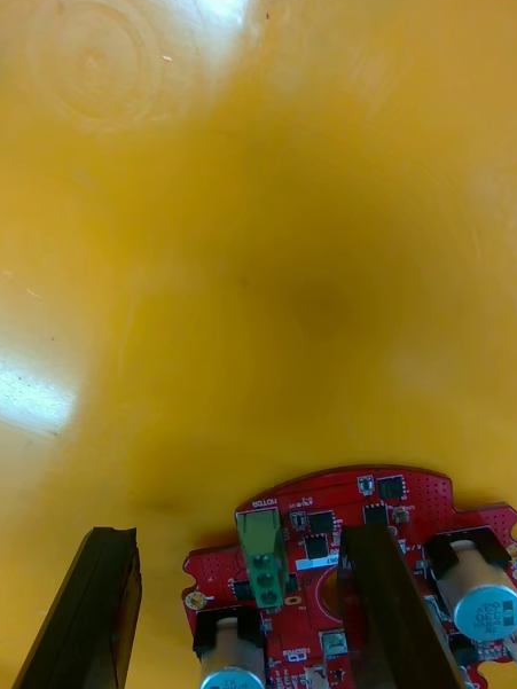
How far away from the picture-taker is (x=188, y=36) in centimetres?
7.1

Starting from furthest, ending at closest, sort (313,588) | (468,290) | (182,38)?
(313,588) → (468,290) → (182,38)

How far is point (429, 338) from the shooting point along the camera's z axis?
97mm

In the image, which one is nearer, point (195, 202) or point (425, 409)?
point (195, 202)

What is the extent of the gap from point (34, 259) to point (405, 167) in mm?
72

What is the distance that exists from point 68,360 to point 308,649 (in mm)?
100

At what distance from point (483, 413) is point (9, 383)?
108mm

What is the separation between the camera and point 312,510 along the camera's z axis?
11.1 cm

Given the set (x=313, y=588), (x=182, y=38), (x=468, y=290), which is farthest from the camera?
(x=313, y=588)

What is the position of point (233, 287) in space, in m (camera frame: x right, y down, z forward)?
(-0.005, -0.012, 0.090)

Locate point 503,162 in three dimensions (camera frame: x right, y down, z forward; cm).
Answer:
(4.5, -3.4, 8.2)

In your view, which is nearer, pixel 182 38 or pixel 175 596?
pixel 182 38

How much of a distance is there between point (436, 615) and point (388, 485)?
3.7 centimetres

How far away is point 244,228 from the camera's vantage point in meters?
0.09

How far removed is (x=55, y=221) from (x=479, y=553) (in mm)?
118

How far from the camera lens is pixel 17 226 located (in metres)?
0.08

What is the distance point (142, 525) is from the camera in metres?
0.12

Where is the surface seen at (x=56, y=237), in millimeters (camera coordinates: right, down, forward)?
(-39, -20, 84)

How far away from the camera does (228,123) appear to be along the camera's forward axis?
7.7 cm

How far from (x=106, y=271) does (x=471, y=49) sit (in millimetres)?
76

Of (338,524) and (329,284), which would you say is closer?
(329,284)

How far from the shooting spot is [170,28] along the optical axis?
0.07 m

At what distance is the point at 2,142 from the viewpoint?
0.251 ft
